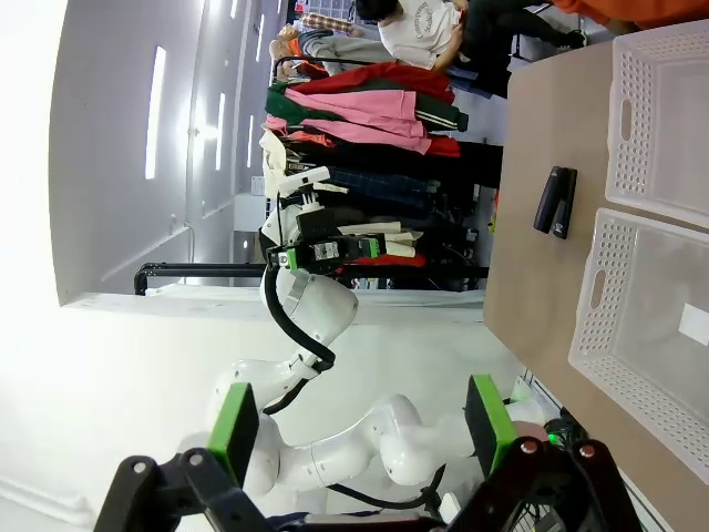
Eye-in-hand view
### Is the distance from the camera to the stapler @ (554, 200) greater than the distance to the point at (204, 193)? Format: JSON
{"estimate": false}

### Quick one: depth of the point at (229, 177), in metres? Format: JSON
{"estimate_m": 5.048}

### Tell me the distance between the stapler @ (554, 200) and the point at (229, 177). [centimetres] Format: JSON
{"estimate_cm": 500.8}

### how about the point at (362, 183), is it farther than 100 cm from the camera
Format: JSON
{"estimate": true}

